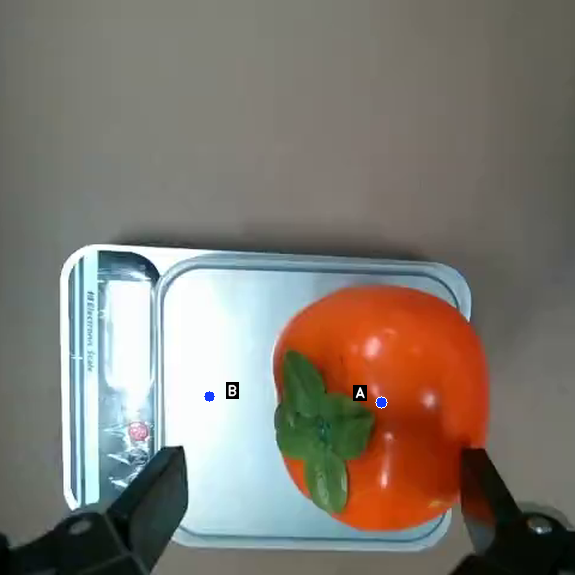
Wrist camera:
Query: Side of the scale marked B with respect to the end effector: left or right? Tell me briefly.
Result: My answer: left.
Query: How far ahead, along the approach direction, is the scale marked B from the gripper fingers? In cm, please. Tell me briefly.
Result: Around 7 cm to go.
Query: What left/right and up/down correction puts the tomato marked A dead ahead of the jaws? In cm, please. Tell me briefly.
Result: 2 cm right and 2 cm up, then it's aligned.
